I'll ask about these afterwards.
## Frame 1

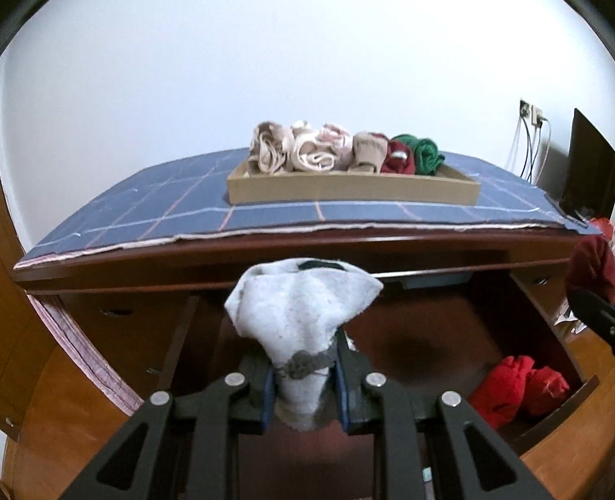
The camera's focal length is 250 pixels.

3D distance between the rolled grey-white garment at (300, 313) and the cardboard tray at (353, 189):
7 inches.
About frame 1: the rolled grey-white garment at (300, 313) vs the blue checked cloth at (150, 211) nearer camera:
The rolled grey-white garment.
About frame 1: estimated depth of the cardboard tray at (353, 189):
10 inches.
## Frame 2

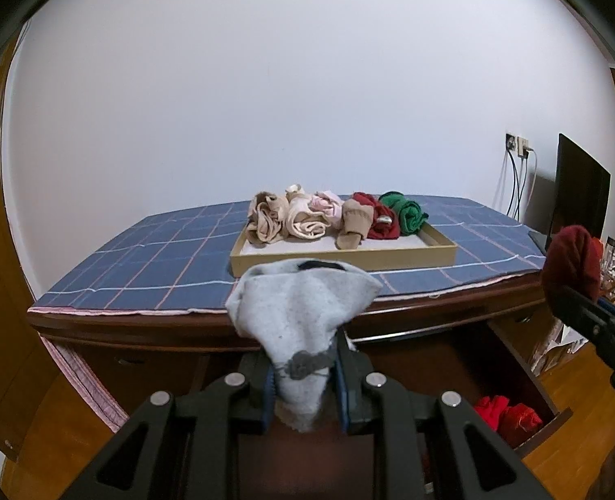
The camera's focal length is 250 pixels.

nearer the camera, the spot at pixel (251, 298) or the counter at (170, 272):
The spot at pixel (251, 298).
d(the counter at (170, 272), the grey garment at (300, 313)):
12 inches.
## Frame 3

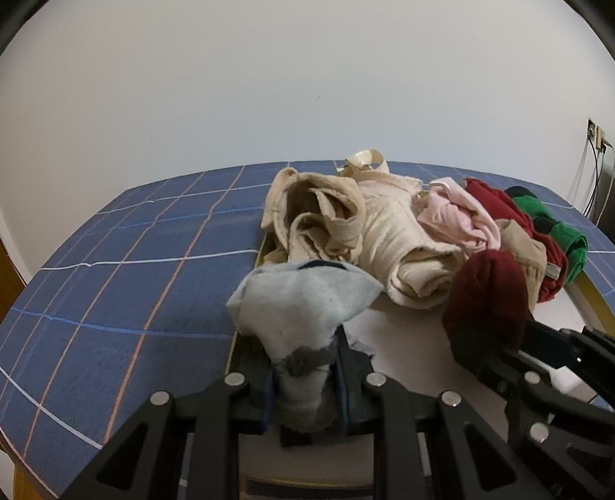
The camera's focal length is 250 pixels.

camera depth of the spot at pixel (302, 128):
17 inches.
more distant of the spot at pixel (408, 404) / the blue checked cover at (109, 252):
The blue checked cover at (109, 252).
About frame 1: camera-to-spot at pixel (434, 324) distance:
12 inches.
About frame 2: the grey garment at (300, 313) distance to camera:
4 inches.
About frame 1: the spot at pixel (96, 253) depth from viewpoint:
8 inches.
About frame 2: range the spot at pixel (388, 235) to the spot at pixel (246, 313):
13 inches.
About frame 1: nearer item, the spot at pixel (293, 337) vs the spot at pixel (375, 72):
The spot at pixel (293, 337).
